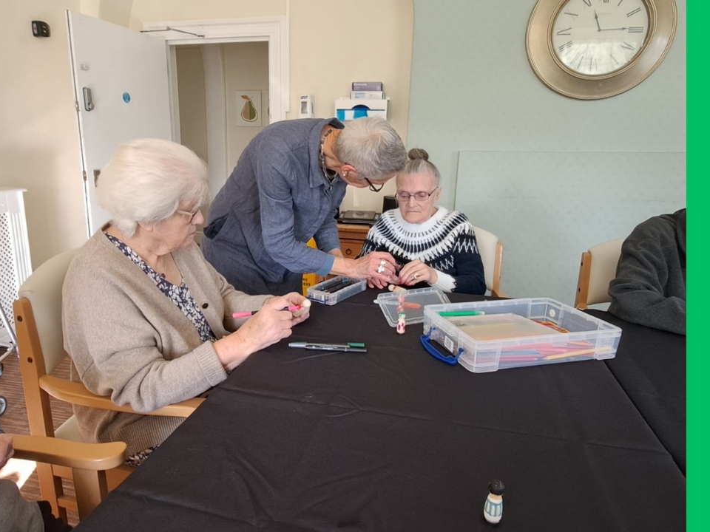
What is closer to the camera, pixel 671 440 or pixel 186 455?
pixel 186 455

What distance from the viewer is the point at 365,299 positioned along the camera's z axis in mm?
1556

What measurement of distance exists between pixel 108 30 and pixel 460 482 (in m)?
3.41

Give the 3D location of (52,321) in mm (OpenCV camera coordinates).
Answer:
(-794, 145, 1147)

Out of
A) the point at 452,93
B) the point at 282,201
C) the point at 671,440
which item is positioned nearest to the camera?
the point at 671,440

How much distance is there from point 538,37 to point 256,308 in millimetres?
2336

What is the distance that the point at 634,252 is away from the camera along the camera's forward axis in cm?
155

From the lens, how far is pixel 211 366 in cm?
102

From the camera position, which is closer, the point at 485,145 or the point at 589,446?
the point at 589,446

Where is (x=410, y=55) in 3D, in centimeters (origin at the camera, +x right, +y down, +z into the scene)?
(37, -143, 321)

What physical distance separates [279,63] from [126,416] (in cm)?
293

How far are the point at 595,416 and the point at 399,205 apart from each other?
4.07 ft

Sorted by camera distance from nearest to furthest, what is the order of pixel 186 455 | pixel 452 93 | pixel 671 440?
pixel 186 455 < pixel 671 440 < pixel 452 93

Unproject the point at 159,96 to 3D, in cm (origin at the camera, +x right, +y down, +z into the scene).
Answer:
(-154, -134, 353)

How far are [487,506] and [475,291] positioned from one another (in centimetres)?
135

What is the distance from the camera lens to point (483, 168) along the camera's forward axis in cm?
296

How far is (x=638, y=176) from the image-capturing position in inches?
111

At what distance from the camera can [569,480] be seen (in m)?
0.71

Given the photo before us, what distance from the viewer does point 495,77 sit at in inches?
112

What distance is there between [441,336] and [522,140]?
6.87 ft

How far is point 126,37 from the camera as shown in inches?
122

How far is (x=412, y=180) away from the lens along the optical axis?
6.15ft

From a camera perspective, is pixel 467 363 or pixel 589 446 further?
pixel 467 363
